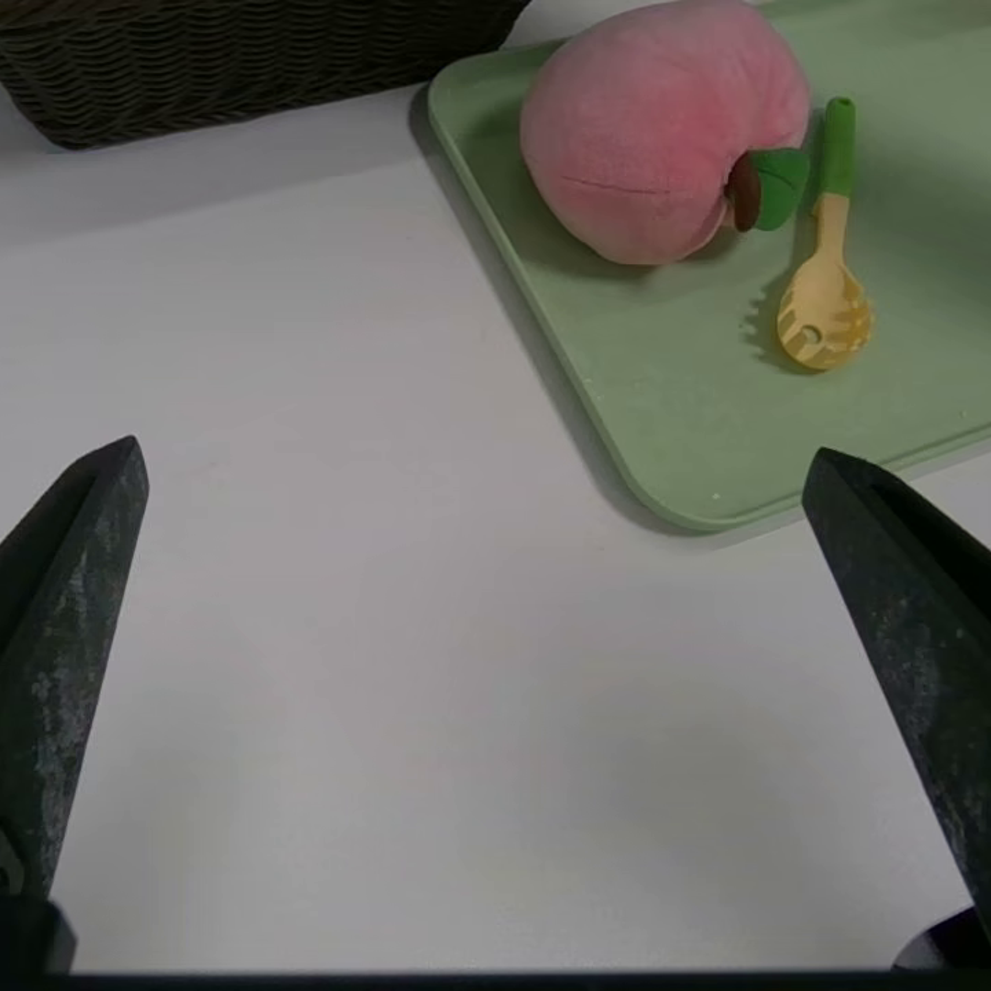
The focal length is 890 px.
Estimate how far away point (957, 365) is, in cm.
38.0
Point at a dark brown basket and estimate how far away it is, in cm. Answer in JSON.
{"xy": [121, 70], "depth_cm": 36.1}
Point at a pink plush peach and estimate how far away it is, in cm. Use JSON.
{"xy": [665, 101], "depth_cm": 32.7}
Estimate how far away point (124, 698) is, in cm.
29.6
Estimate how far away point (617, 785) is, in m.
0.294
